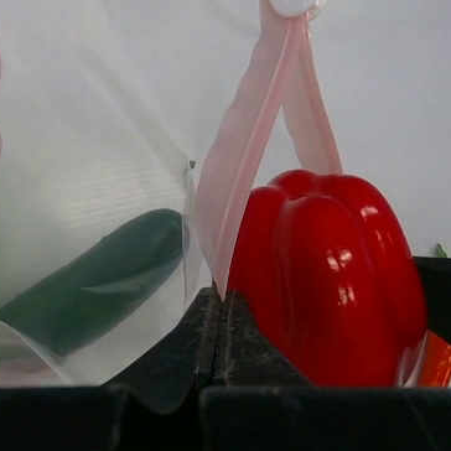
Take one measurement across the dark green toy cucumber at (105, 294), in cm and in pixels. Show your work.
Real span ≈ 5.3 cm
Edges: (80, 256), (122, 318)
Apparent span = sqrt((122 - 80)^2 + (318 - 256)^2) = 75 px
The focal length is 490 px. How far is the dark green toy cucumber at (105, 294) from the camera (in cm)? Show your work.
Depth = focal length * real span / apparent span = 490 * 5.3 / 75 = 34.6 cm
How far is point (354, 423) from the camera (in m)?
0.033
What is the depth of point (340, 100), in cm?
47.0
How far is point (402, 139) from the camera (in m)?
0.511
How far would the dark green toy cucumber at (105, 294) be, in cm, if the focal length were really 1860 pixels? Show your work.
Depth = focal length * real span / apparent span = 1860 * 5.3 / 75 = 131.4 cm
